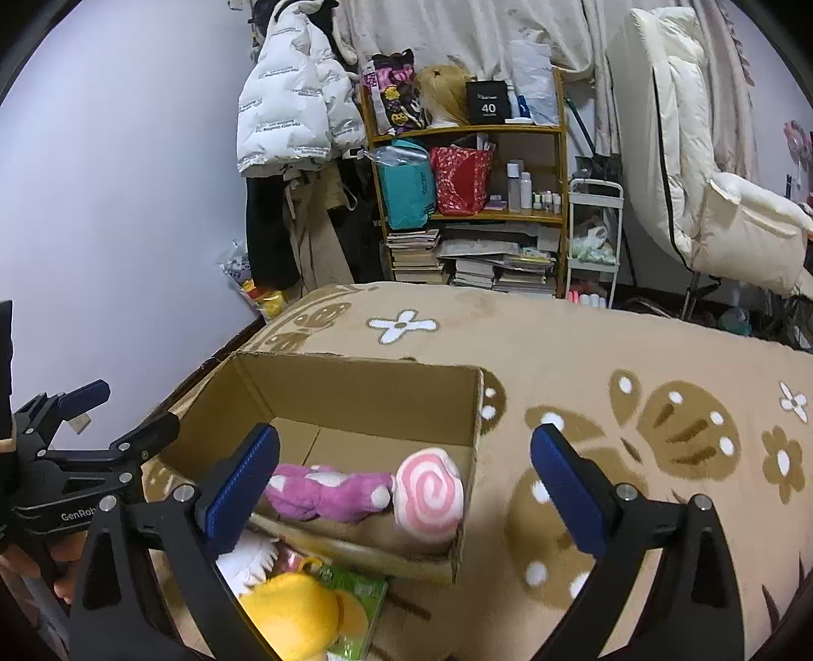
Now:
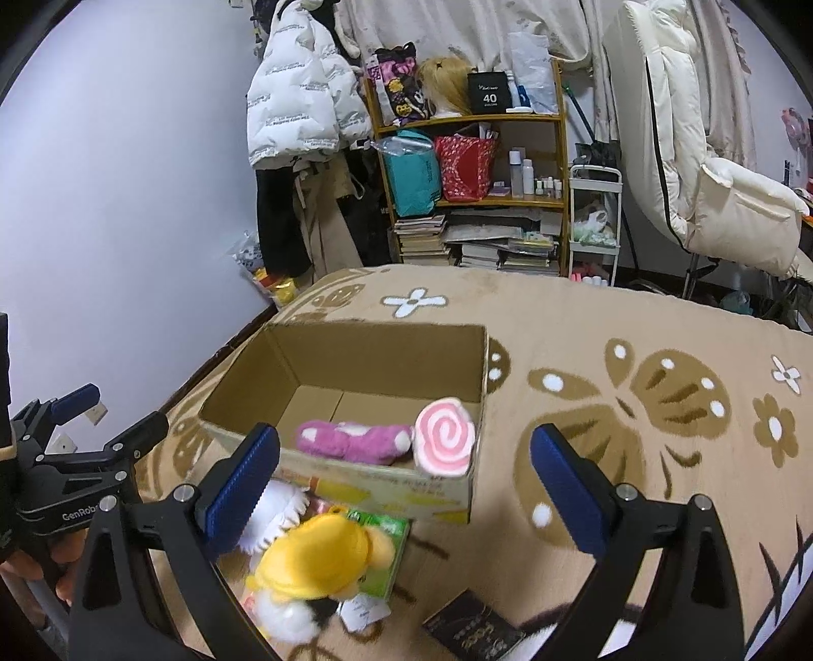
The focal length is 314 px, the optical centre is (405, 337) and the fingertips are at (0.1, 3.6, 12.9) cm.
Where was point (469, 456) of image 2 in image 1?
[455, 521]
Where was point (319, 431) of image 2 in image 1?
[288, 480]
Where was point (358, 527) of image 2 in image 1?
[329, 591]
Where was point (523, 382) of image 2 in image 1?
[520, 421]
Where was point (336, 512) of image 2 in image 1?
[307, 568]
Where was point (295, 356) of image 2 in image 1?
[268, 387]
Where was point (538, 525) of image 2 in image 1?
[531, 584]
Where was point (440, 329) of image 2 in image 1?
[428, 369]
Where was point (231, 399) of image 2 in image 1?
[199, 431]
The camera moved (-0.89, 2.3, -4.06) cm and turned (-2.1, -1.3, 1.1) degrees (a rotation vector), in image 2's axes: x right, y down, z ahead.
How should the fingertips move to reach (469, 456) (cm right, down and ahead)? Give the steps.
Same point in image 1: (455, 521)
Lens distortion: too large to triangulate
Estimated depth ≈ 23.7 cm
Right of the camera ≈ 5.1 cm
Down from the camera ≈ 9.6 cm
Offset = (right, down, depth) - fingertips = (5.1, 9.6, 23.7) - (0.1, 3.6, 12.9) = (5.0, 6.0, 10.8) cm
Between the fingers? no
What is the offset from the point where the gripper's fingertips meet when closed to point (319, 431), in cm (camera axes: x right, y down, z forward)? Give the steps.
Same point in image 1: (288, 480)
Lens distortion: too large to triangulate
Estimated depth ≈ 27.1 cm
Right of the camera ≈ -7.9 cm
Down from the camera ≈ 8.6 cm
Offset = (right, down, depth) - fingertips = (-7.9, 8.6, 27.1) - (0.1, 3.6, 12.9) = (-8.0, 5.0, 14.2) cm
Between the fingers? no
